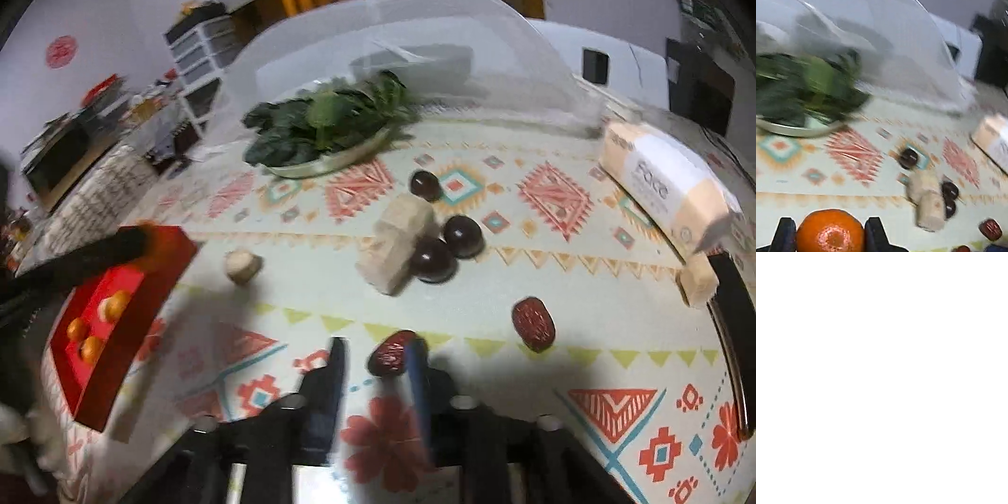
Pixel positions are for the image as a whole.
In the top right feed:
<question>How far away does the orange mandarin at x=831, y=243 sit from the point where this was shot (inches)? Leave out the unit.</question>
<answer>3.9</answer>
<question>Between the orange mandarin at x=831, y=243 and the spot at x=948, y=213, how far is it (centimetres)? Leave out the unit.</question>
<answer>21.3</answer>
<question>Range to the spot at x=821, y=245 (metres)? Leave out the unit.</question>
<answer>0.098</answer>
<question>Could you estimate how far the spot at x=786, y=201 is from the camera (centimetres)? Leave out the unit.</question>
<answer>23.2</answer>
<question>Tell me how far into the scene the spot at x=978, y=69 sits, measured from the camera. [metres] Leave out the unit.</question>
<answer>1.545</answer>
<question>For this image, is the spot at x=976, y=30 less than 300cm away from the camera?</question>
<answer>Yes</answer>
